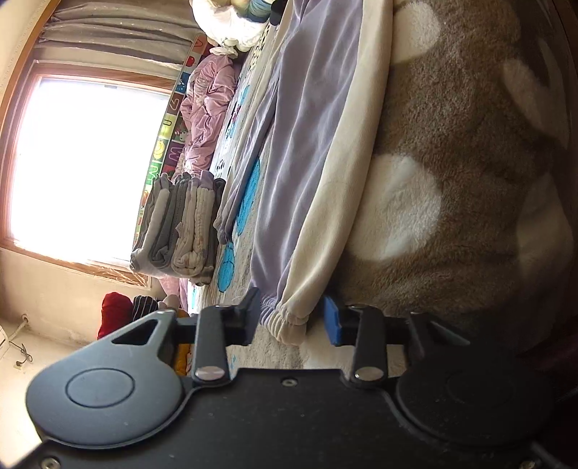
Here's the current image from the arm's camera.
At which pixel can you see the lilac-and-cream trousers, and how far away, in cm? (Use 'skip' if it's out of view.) 307,144, 21 cm
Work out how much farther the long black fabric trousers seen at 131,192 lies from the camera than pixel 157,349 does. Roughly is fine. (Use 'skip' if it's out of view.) skip
